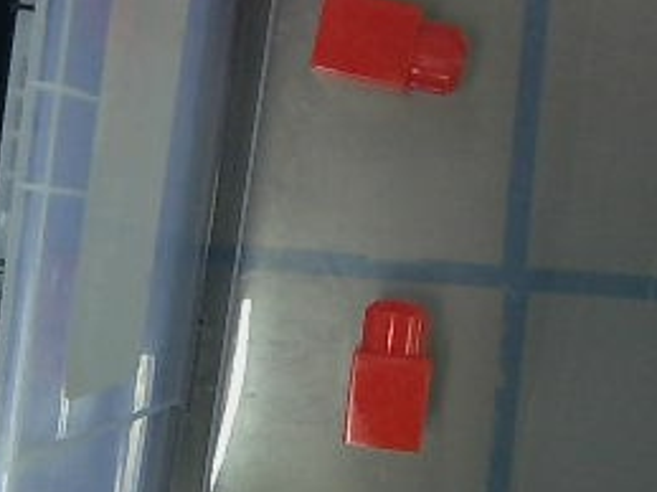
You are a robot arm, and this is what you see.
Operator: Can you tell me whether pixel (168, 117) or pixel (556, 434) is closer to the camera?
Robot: pixel (168, 117)
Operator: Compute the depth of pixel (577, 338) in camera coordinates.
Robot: 490 mm
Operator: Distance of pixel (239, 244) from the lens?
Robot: 498 mm
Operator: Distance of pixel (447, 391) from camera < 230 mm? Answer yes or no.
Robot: no
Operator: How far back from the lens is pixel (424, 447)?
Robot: 494 mm
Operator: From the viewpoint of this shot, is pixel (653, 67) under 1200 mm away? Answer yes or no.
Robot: yes
